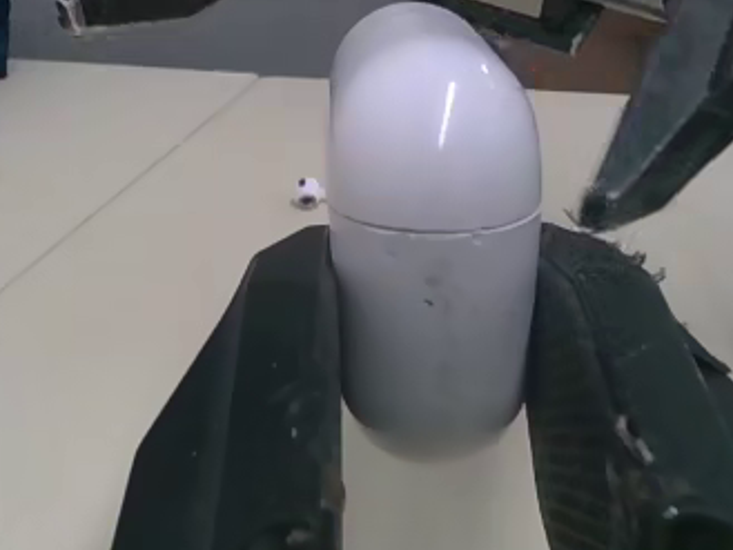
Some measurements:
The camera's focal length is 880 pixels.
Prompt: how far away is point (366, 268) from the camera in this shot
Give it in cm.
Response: 8.0cm from the camera.

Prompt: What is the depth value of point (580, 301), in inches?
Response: I'd estimate 3.0in.

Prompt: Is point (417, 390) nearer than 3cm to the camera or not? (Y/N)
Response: N.

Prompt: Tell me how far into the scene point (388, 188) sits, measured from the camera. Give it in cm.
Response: That's 7.7cm.

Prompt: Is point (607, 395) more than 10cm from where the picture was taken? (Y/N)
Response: N.

